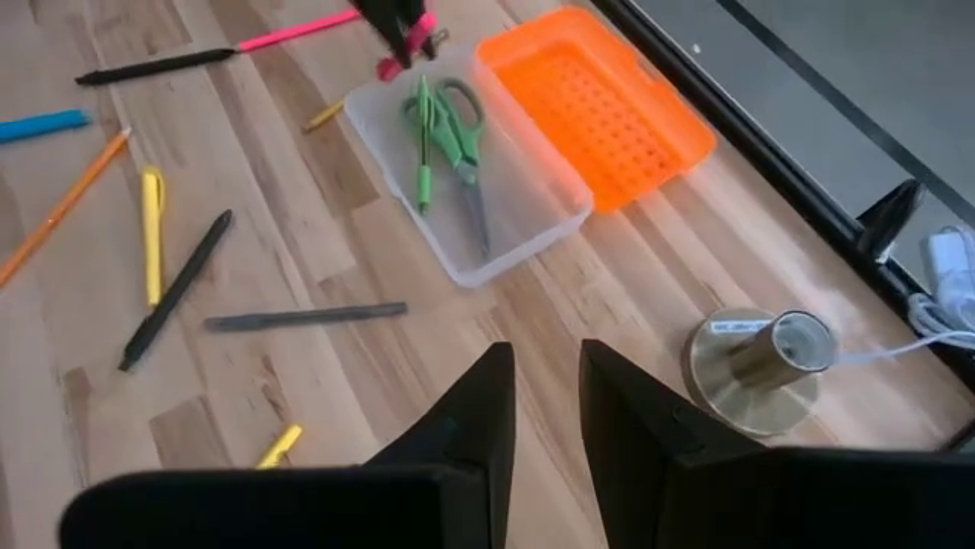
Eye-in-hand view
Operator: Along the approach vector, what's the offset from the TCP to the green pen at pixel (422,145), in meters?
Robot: About 0.353 meters.
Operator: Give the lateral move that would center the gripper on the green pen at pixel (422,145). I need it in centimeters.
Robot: 7.6 centimeters left.
